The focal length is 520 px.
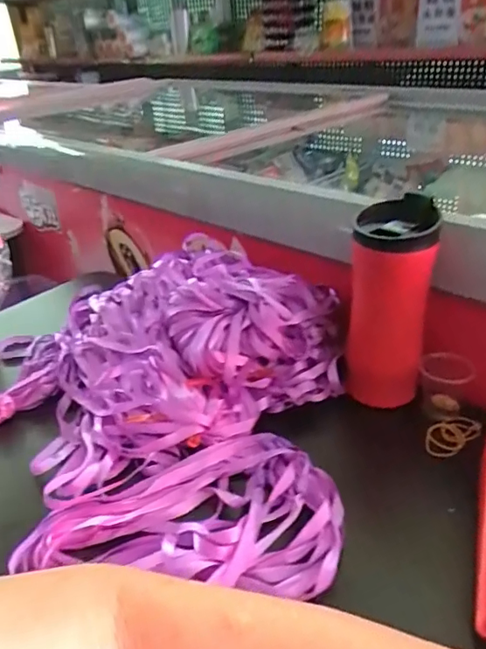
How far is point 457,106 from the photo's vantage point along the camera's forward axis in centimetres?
161.6

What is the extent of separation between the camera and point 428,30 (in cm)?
242.8

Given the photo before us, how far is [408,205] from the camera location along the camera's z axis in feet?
1.615

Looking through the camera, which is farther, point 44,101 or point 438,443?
point 44,101

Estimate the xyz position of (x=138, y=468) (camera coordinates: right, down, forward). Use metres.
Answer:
(-0.092, 0.127, 0.454)

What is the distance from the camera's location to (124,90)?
78.68 inches

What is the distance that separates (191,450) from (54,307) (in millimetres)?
479

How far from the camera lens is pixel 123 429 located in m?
0.491

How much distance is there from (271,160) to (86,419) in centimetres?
107.8

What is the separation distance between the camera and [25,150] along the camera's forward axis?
4.035 feet

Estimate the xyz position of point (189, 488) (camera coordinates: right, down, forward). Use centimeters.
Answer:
(-4.6, 14.0, 43.9)

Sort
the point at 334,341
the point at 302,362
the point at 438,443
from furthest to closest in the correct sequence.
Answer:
1. the point at 334,341
2. the point at 302,362
3. the point at 438,443

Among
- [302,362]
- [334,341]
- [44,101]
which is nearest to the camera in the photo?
[302,362]

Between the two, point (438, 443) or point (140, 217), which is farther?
point (140, 217)

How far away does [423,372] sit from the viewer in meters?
0.512

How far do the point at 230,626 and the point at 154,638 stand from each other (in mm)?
31

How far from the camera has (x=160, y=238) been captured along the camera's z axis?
922 mm

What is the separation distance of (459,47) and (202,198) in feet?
6.675

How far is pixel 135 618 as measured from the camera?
21.2 centimetres

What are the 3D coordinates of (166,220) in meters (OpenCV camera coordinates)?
(-0.128, -0.174, 0.865)

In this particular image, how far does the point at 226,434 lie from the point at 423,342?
214 millimetres

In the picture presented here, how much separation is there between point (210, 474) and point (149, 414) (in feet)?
0.272

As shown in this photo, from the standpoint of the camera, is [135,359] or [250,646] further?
[135,359]
